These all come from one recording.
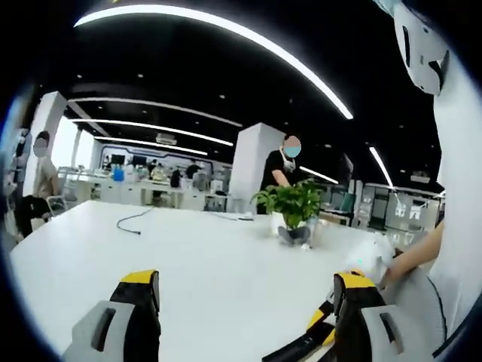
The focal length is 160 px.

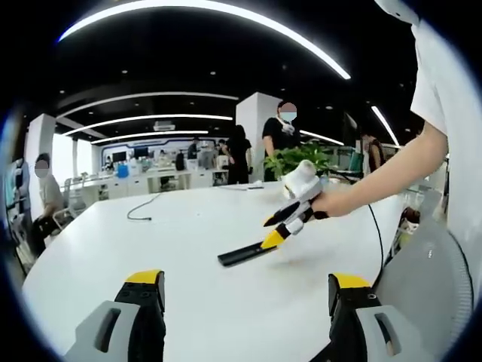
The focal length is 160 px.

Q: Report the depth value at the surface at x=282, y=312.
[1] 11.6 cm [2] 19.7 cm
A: 2
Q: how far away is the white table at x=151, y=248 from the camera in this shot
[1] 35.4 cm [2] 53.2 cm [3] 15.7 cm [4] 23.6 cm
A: 1
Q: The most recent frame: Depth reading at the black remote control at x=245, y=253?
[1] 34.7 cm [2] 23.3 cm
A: 1
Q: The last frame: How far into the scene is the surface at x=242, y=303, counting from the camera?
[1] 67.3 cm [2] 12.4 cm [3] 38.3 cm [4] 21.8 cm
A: 4
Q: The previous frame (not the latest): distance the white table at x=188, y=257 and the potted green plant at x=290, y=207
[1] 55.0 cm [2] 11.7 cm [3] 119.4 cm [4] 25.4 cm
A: 1
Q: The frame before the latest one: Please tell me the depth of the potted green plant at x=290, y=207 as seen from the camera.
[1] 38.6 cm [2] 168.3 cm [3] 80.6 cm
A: 3
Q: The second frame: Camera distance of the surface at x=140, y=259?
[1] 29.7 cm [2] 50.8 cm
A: 1
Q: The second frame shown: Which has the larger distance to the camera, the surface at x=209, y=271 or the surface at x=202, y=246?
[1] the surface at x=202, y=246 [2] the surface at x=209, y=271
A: 1
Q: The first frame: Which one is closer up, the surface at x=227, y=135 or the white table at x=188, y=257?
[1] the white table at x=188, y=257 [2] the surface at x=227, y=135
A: 1
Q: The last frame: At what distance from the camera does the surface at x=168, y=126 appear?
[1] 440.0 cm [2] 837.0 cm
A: 1
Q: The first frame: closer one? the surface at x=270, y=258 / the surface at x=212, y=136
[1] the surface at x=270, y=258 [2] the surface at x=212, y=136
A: 1
